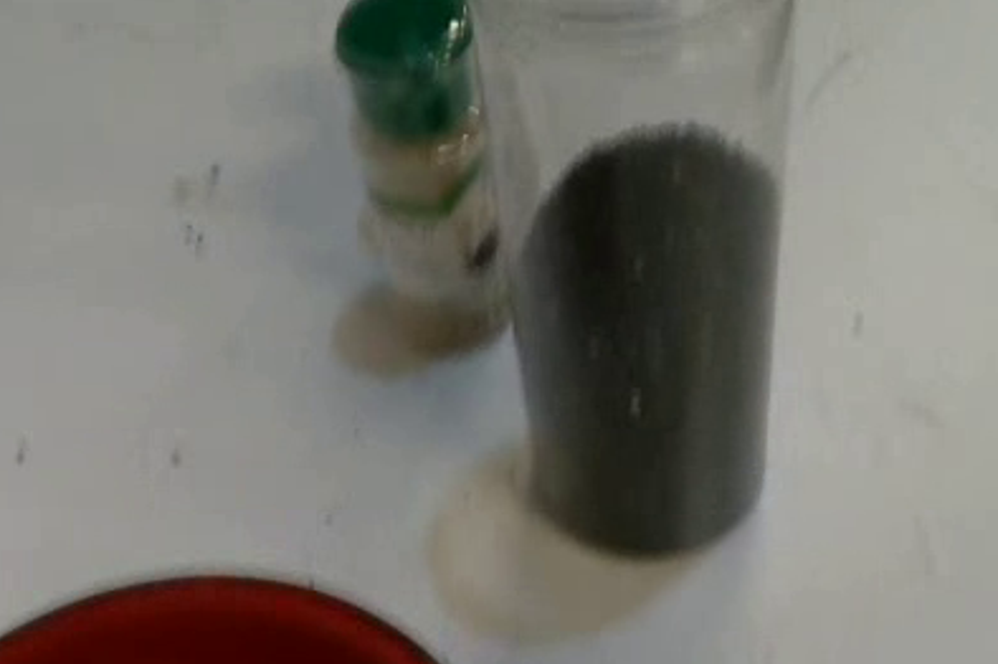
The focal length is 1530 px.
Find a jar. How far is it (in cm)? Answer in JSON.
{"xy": [634, 21], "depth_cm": 27.4}
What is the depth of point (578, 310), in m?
0.338
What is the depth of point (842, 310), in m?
0.456
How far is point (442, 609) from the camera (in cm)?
41.5
